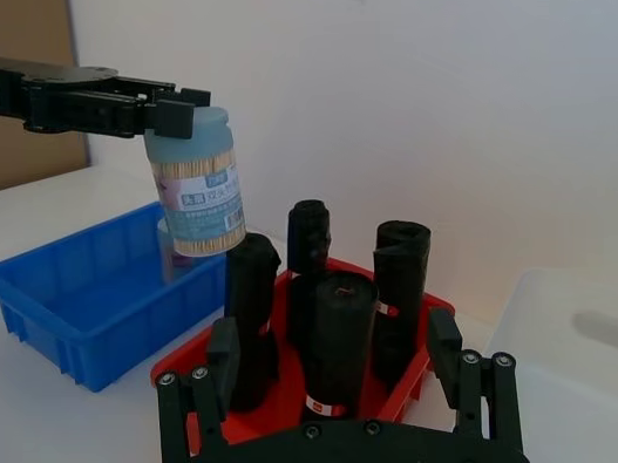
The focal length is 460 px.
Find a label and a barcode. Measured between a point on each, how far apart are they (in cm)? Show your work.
Label: pixel (202, 205), depth ≈ 26.6 cm
Barcode: pixel (233, 219), depth ≈ 28.2 cm
Gap in the image plane ≈ 1.8 cm
Depth gap = 28.2 - 26.6 = 1.6 cm
Total distance = sqrt(gap in the image plane^2 + depth gap^2) = sqrt(1.8^2 + 1.6^2) = 2.4 cm
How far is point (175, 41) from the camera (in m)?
0.706
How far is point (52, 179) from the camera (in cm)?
84.6
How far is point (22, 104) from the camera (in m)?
0.232
